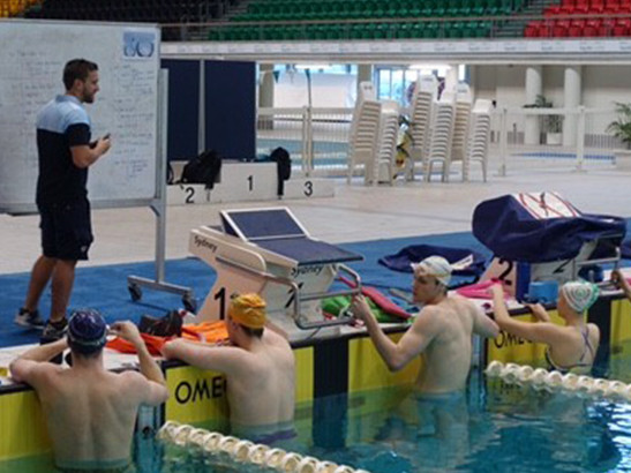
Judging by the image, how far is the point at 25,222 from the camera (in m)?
13.9

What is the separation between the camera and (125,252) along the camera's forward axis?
11.9 meters

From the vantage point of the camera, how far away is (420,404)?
301 inches

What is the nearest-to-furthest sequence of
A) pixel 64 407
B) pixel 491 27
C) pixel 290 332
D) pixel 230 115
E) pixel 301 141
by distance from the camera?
pixel 64 407 → pixel 290 332 → pixel 230 115 → pixel 301 141 → pixel 491 27

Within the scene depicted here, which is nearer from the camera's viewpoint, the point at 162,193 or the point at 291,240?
the point at 291,240

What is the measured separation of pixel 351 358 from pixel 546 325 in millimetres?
1216

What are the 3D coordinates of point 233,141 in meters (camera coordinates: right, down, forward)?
(-0.95, -1.11, 17.18)

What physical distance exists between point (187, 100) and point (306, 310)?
914 centimetres

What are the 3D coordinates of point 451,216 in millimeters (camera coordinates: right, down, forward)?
(1430, -212, 15629)

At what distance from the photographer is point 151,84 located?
9.35 m

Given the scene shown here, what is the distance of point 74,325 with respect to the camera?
574 cm

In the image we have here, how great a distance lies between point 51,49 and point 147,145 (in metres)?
1.05

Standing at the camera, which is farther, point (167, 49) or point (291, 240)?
point (167, 49)

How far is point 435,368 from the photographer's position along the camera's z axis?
7.69 m

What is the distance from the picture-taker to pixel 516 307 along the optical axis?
865 centimetres

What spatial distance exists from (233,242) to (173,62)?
8.83 metres

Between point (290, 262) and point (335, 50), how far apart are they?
79.8 feet

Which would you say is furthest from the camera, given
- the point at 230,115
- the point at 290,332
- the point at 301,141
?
the point at 301,141

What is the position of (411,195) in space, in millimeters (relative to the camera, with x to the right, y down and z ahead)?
(1175, -504, 18236)

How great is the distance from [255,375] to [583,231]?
2.98 m

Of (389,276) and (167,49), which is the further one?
(167,49)

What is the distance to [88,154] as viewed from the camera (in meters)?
7.71

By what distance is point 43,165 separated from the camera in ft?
25.9
